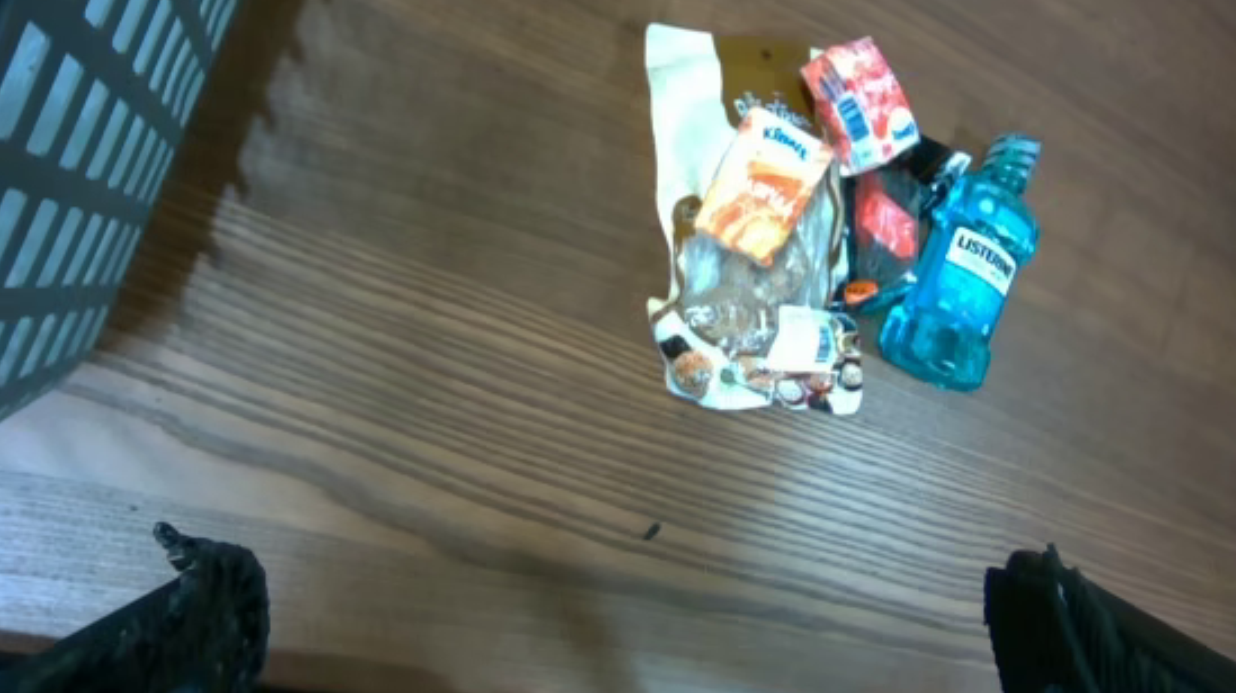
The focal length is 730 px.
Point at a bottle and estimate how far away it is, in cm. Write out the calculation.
Location: (937, 329)
Edge pixels: (922, 379), (1019, 135)
Size in pixels = sqrt((1019 - 922)^2 + (379 - 135)^2) = 263 px
Physical size: about 17.9 cm
Depth = focal length * physical size / size in pixels = 730 * 17.9 / 263 = 49.7 cm
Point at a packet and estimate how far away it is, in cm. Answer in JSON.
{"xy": [757, 347], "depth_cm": 43.1}
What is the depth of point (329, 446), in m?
0.382
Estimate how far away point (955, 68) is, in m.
0.503
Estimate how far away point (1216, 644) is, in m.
0.617
